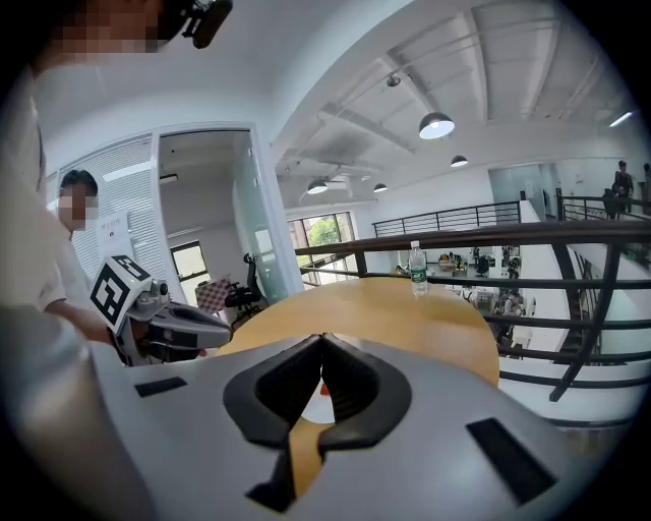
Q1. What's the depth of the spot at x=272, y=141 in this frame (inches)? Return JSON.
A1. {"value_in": 45.8}

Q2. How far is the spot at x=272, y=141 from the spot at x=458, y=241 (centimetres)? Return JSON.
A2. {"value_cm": 157.0}

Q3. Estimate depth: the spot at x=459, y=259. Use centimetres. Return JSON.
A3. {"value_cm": 397.0}

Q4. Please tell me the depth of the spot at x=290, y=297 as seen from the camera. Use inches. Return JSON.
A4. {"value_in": 35.8}

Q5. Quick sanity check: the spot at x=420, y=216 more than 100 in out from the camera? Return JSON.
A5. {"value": true}

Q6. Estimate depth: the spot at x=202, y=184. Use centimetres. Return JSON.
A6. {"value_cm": 264.5}

